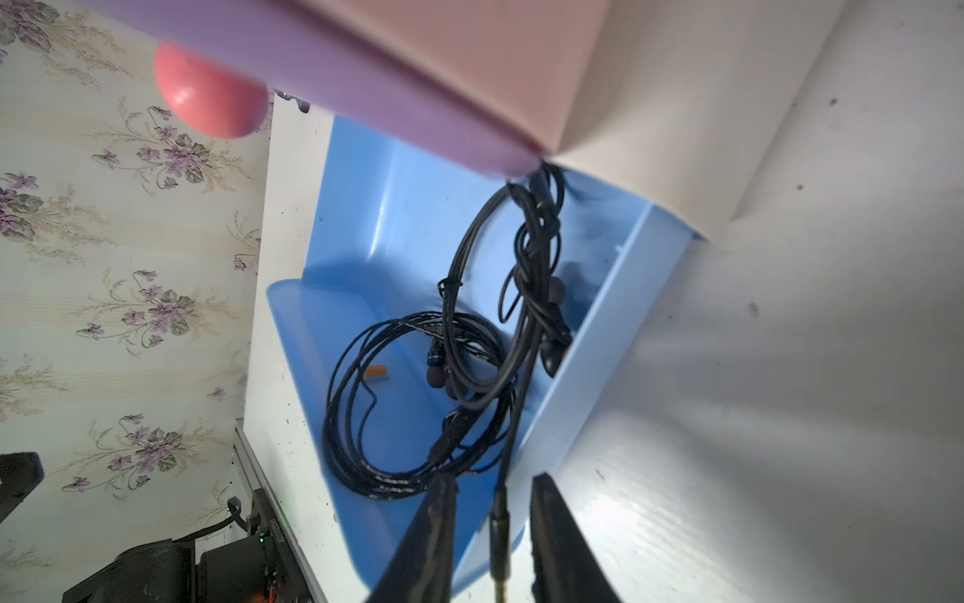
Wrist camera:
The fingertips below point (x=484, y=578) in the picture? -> No
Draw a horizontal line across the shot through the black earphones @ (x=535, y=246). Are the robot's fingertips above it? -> No
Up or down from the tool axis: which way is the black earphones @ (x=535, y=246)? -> Up
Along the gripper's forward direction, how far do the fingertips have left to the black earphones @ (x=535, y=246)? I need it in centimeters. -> About 4.5 centimeters
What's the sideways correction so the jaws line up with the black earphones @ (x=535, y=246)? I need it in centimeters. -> 1.6 centimeters to the right
